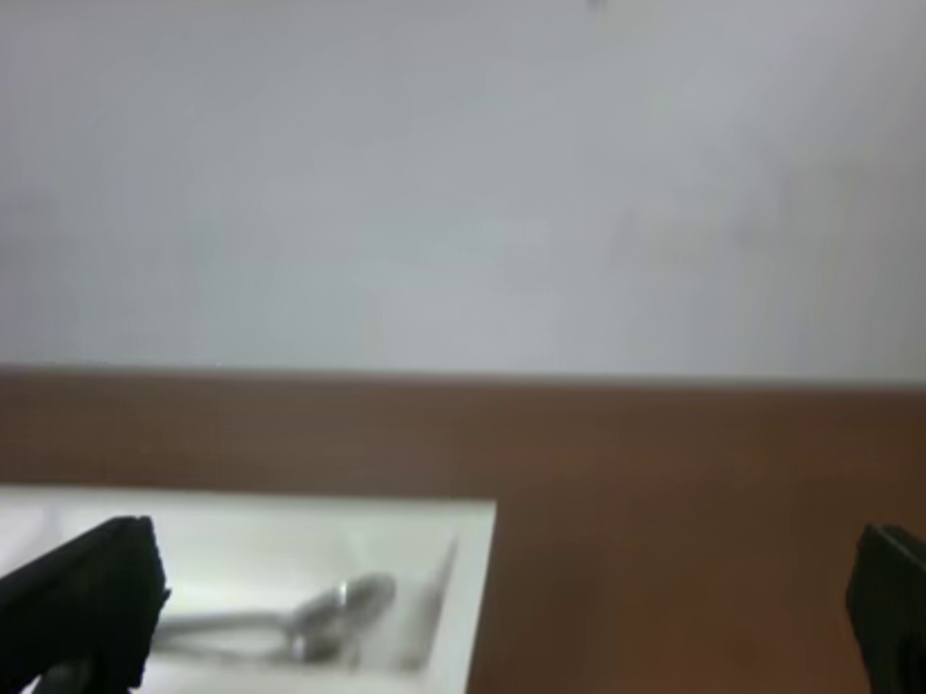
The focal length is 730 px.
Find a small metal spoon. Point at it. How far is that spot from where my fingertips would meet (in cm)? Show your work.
Where the fingertips would meet: at (498, 555), depth ≈ 9.5 cm
Small metal spoon: at (324, 623), depth ≈ 38.2 cm
Forward = object depth - fingertip depth = 38.2 - 9.5 = 28.7 cm
Right of the fingertips ≈ -9.3 cm
Down from the fingertips ≈ 14.2 cm
Total distance = √(forward² + right² + down²) = √(28.7² + (-9.3)² + 14.2²) = 33.3 cm
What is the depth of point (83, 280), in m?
0.700
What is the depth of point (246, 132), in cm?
63.4
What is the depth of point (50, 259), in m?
0.698
